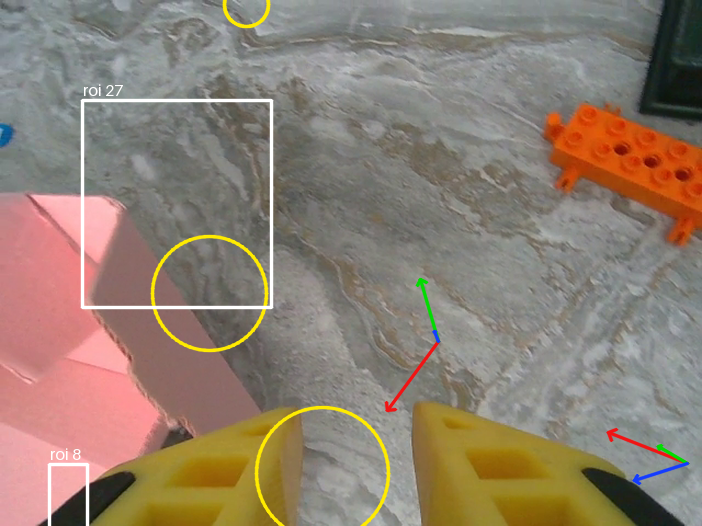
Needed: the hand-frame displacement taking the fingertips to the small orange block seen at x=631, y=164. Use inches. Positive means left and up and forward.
-5.9, 0.9, 6.3
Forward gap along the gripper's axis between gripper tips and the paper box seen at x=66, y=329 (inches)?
1.8
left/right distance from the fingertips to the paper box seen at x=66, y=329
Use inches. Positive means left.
3.7
